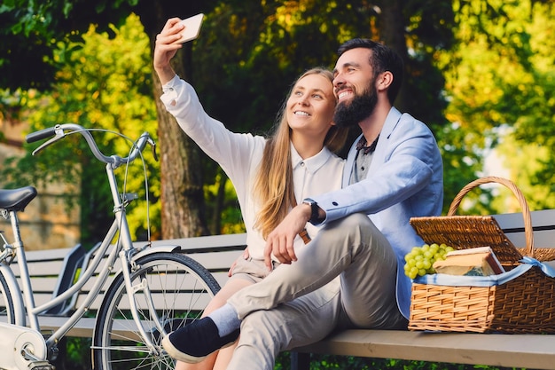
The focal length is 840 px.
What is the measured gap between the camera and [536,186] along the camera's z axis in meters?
19.0

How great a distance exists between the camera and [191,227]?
23.5 feet

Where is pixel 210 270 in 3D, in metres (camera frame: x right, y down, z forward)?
(-0.40, 0.50, 5.00)

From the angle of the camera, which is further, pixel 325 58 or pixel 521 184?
pixel 521 184

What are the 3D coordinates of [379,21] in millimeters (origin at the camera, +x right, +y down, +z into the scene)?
(1375, -2209, 11438)

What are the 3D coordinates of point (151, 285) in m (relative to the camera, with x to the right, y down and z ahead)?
(-0.76, 0.60, 5.07)

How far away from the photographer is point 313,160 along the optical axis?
393 cm

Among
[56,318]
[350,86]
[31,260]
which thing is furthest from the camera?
[31,260]

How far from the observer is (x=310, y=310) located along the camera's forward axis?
316 centimetres

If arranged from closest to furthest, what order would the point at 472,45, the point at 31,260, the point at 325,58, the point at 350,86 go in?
the point at 350,86
the point at 31,260
the point at 325,58
the point at 472,45

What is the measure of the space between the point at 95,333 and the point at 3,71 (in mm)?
5452

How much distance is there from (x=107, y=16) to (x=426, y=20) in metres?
5.92

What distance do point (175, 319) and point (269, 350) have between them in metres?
1.03

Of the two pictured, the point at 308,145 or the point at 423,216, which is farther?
the point at 308,145

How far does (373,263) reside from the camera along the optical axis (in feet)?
10.1

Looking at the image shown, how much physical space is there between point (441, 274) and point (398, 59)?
1.23 metres

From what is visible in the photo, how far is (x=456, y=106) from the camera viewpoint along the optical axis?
1841cm

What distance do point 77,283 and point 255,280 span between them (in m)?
1.07

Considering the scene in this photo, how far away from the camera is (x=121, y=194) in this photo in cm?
405

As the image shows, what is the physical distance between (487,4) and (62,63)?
16.6ft

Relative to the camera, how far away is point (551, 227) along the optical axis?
12.0ft

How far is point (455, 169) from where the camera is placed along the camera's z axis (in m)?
13.5
